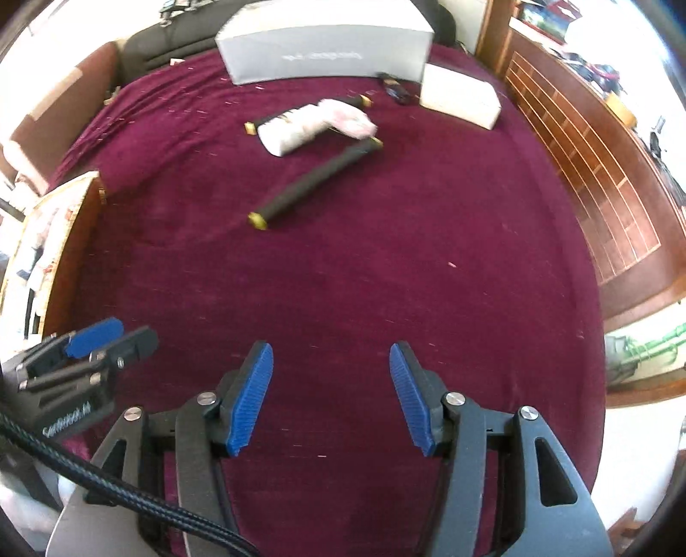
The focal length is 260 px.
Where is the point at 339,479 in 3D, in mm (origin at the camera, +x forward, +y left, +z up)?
(137, -4, -128)

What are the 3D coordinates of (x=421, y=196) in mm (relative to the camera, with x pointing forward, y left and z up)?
(212, -77, 75)

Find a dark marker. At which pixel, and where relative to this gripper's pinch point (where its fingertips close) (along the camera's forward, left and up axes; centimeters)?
[315, 184], offset (7.7, 1.5, 11.7)

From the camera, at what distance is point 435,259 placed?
19.0 centimetres

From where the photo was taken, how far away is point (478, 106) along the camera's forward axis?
0.762ft

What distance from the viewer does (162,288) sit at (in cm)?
18.6

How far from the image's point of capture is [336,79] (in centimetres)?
29.0

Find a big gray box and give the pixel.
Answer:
(326, 49)

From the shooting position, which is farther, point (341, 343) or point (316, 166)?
point (316, 166)

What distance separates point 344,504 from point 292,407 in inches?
3.13

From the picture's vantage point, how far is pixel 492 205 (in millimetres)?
210

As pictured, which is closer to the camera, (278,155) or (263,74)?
(278,155)

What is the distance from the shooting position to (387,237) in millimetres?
198

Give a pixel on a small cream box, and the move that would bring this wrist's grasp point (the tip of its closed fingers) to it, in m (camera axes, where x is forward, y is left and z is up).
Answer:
(461, 97), offset (0.102, -0.155, 0.261)

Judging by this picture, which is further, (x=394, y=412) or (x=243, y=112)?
(x=243, y=112)

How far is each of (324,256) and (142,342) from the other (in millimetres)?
141

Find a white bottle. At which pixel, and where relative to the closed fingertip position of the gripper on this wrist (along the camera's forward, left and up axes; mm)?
(292, 129), offset (83, 39, 179)

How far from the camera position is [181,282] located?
188mm

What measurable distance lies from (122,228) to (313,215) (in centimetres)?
20.9

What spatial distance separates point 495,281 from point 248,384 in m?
0.19

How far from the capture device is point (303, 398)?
0.16 meters
